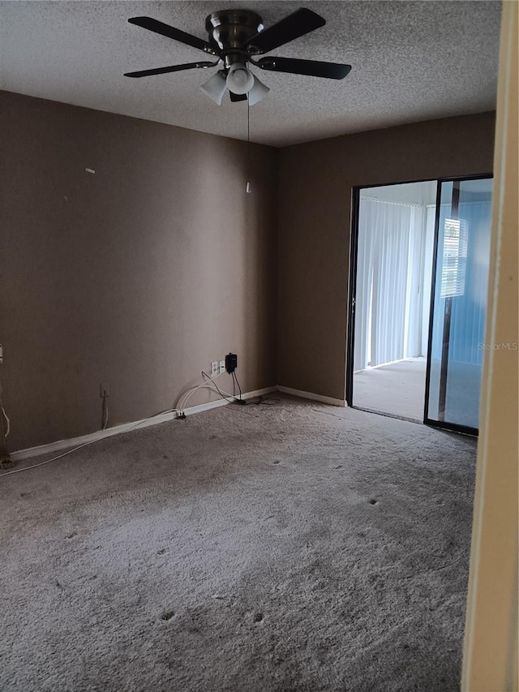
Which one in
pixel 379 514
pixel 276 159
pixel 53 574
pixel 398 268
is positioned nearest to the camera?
pixel 53 574

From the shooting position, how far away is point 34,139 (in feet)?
11.6

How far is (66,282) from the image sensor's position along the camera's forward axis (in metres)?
3.79

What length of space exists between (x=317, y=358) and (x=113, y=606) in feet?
11.0

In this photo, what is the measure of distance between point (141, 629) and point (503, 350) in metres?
1.94

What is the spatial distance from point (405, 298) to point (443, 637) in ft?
18.3

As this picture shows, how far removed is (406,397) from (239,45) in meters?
3.85

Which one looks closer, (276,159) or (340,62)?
(340,62)

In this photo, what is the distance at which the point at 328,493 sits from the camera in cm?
317

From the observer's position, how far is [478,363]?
411 cm

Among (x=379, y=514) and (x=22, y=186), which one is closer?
(x=379, y=514)

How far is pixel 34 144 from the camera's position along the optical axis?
3.53 metres

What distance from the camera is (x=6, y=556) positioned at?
2.50m

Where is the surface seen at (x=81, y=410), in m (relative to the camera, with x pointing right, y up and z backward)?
(-1.32, -0.48, -3.98)

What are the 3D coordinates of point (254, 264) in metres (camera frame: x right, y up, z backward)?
(-0.05, 0.78, -5.16)

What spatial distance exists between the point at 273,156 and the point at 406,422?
2.80 m

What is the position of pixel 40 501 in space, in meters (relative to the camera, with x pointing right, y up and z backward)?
(-1.25, -0.89, -3.05)

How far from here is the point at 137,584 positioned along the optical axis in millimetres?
2303

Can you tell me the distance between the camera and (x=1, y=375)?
353 cm

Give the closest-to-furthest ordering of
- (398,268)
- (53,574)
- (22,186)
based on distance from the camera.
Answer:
(53,574), (22,186), (398,268)

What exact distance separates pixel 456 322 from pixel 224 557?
8.86 feet

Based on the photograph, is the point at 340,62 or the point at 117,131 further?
the point at 117,131

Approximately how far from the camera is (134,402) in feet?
14.2
